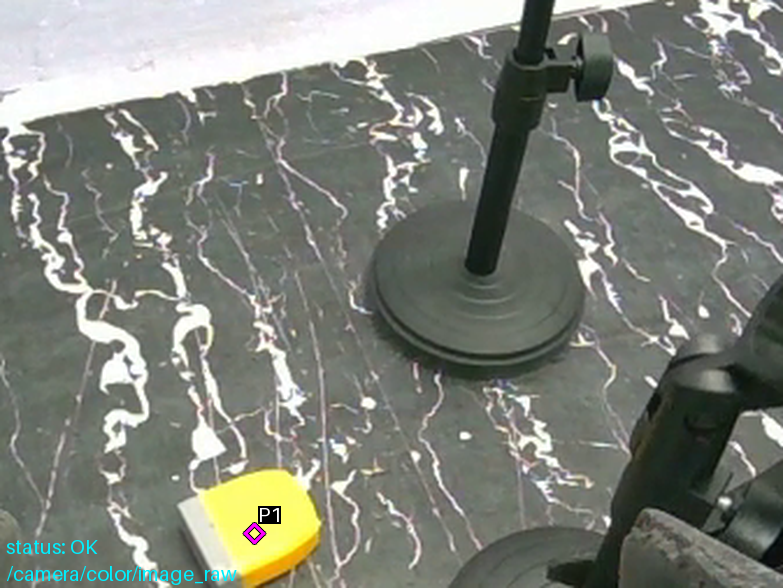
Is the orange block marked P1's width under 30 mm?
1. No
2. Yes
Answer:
1
